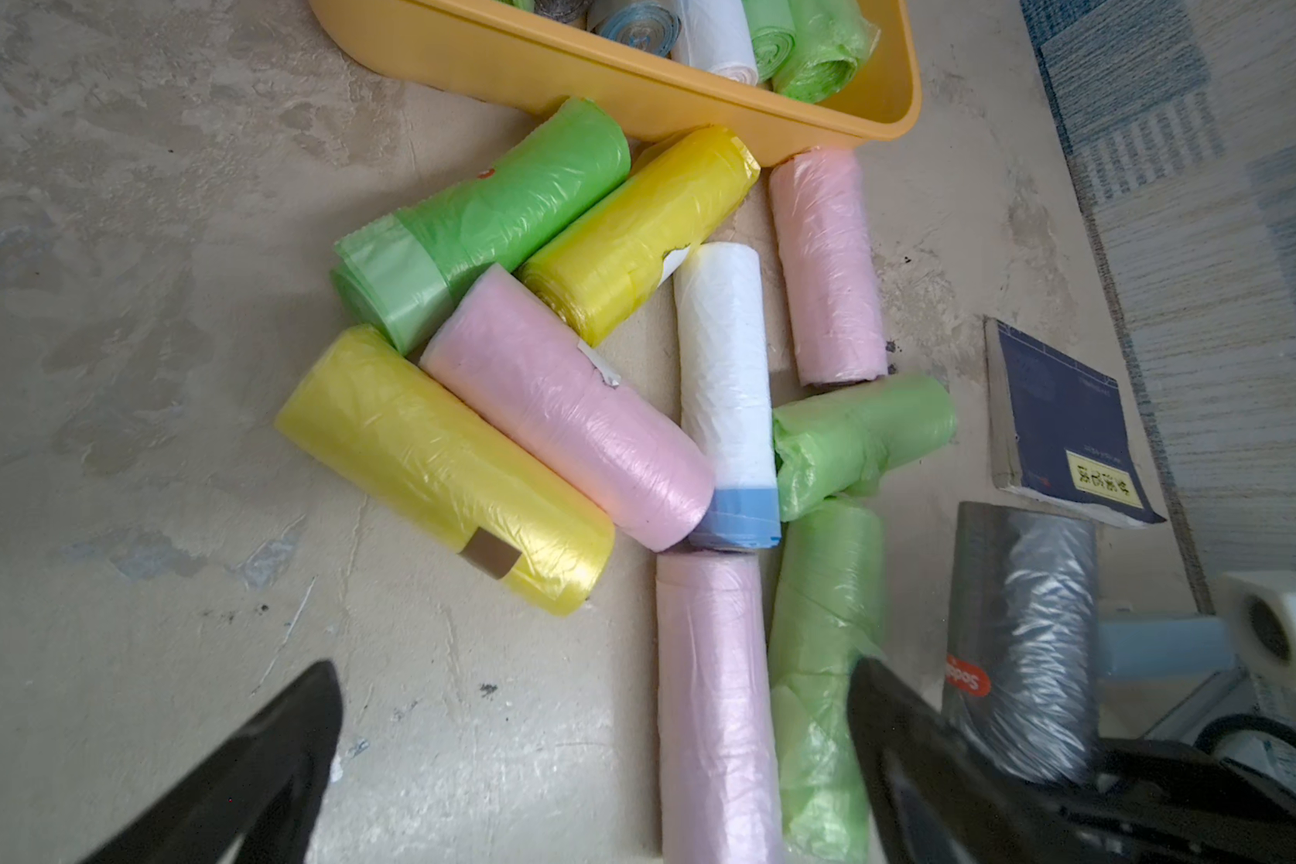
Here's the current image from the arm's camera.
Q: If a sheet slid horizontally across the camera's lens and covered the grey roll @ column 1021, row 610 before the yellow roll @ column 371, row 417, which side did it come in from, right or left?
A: Right.
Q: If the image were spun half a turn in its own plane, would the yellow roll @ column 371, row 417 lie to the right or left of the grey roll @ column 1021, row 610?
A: Right.
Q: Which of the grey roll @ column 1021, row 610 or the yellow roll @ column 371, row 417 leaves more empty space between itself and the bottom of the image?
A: The yellow roll.
